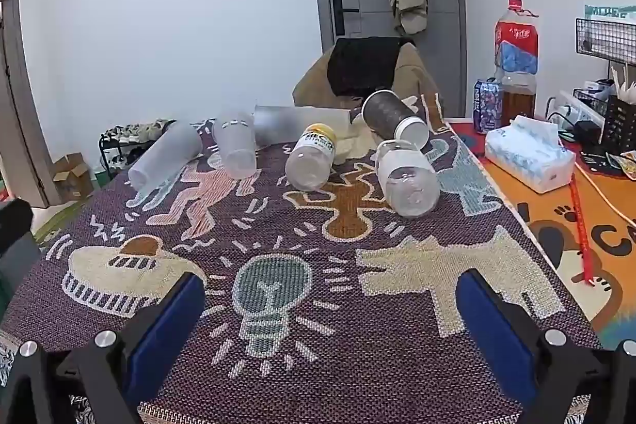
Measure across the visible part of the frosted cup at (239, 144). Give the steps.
Physical size ~ 6.6 cm
Opposite edges: (218, 147), (255, 143)
Size in pixels = sqrt((255 - 218)**2 + (147 - 143)**2) = 37 px
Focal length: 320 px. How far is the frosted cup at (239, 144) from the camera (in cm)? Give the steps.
Depth = focal length * physical size / size in pixels = 320 * 6.6 / 37 = 57.1 cm
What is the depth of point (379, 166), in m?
0.421
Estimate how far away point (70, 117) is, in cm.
199.2
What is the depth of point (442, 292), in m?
0.268
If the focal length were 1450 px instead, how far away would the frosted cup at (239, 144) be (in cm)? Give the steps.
Depth = focal length * physical size / size in pixels = 1450 * 6.6 / 37 = 258.6 cm
